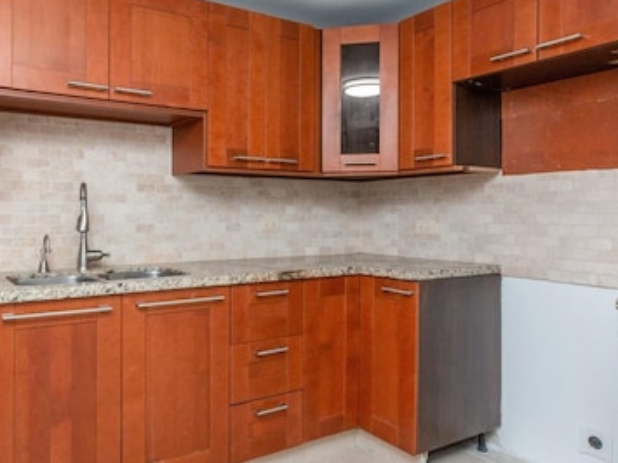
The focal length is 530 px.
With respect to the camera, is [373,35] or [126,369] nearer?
[126,369]

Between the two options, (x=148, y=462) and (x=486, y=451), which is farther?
(x=486, y=451)

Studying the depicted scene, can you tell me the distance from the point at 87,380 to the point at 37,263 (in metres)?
0.69

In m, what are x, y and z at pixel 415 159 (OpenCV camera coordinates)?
(0.52, -0.36, 2.75)

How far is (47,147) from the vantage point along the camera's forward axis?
2.27 meters

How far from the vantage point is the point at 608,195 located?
2.46m

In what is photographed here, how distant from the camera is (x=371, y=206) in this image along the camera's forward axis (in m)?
3.43

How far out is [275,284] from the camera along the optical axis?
2394mm

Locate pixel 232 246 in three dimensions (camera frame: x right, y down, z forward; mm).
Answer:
(-439, 83, 2912)

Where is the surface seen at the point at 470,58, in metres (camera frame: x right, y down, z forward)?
(0.72, -0.79, 2.53)

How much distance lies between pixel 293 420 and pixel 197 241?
103 centimetres

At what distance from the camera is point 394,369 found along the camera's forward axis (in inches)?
98.7

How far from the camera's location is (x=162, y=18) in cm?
227

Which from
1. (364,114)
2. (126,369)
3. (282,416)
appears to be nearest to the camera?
(126,369)

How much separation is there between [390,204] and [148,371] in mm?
1871

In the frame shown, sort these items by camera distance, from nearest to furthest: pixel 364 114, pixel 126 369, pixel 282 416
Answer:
pixel 126 369, pixel 282 416, pixel 364 114

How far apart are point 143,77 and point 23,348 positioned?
1.22m

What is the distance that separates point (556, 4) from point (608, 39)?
0.26 meters

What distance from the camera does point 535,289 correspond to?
2.68 m

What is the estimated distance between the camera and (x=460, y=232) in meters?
2.98

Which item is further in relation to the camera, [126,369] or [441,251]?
[441,251]

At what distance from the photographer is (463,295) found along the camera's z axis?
8.56 ft

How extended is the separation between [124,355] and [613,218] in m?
2.13
